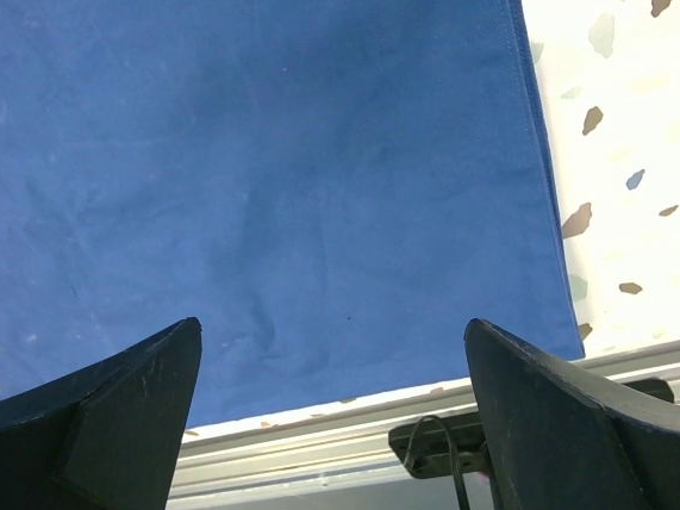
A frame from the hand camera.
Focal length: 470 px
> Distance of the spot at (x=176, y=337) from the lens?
12.8 cm
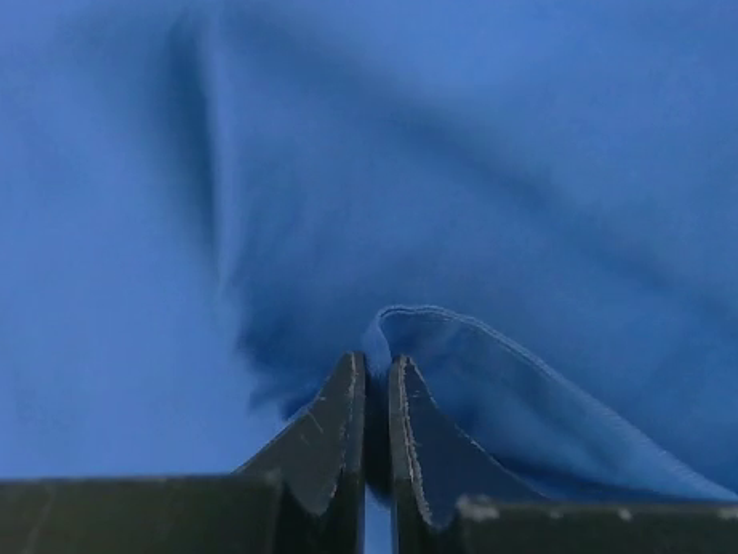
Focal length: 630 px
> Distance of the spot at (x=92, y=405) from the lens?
27.3 cm
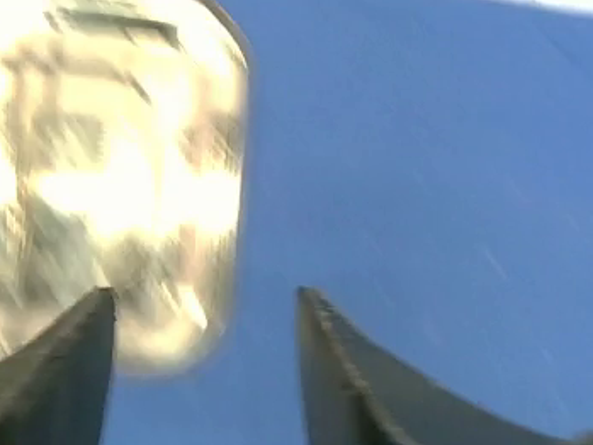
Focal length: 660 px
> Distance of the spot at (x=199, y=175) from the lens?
28.8 cm
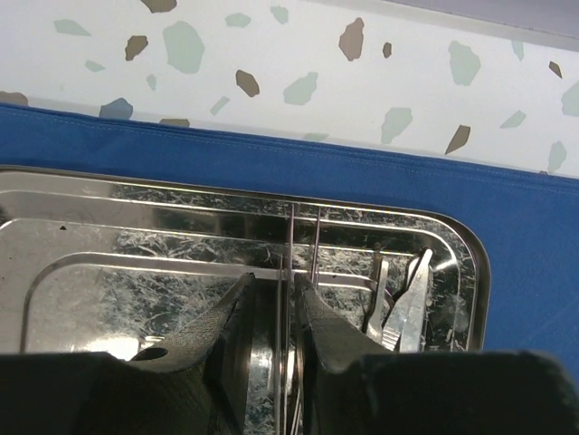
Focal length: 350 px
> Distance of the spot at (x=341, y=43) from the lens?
17.0 cm
